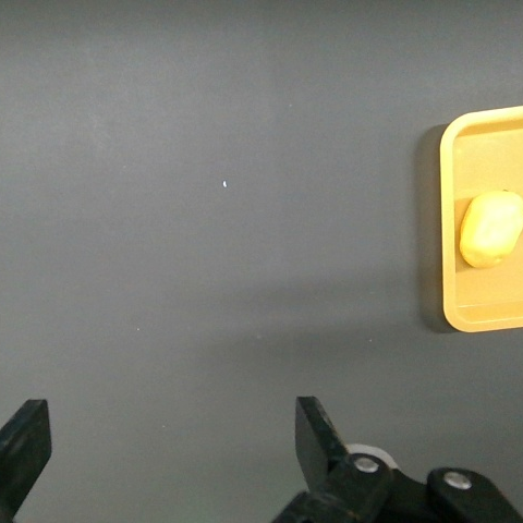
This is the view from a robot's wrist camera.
Q: What is the depth value of the potato in cm? No need to be exact.
A: It's 47 centimeters away.
Q: What is the depth value of the tray in cm? No need to be exact.
A: It's 51 centimeters away.
Q: How long is the potato in actual size in cm? No need to be exact.
A: Estimated 9 centimeters.
Q: Distance from the potato located at <494, 220> to the tray located at <491, 149> in cm? No need to be exact.
A: My estimate is 10 centimeters.
